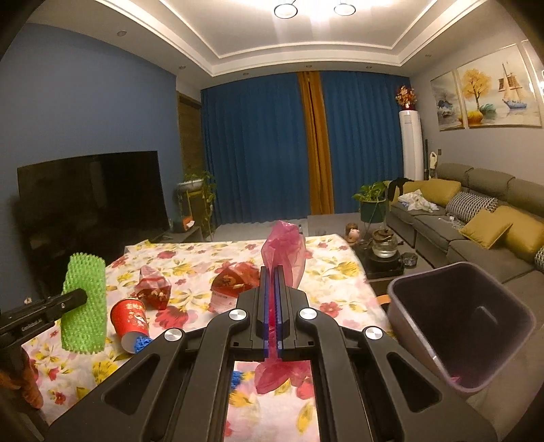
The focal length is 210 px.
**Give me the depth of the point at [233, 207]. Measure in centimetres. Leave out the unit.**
350

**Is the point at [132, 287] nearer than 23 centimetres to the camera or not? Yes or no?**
No.

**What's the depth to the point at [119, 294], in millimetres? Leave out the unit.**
408

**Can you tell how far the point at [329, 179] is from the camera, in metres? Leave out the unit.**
3.18

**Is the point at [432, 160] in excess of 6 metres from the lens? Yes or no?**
No.

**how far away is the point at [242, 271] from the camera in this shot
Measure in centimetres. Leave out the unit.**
35

